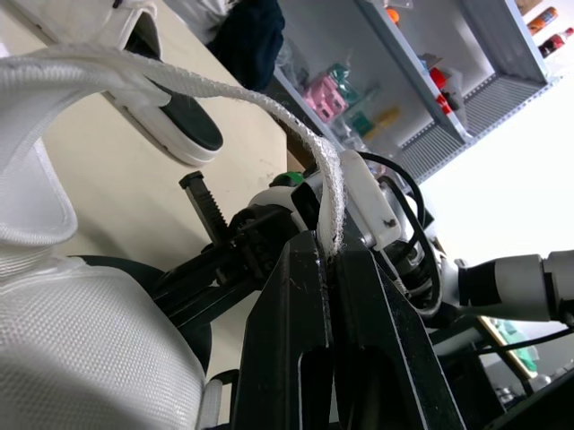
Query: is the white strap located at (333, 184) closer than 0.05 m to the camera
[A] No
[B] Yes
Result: [A]
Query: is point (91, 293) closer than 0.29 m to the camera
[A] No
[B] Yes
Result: [B]
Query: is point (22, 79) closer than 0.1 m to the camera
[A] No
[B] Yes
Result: [B]
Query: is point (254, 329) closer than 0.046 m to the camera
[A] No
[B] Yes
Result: [A]
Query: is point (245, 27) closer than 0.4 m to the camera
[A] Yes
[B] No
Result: [B]
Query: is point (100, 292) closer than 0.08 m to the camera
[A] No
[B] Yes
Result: [A]
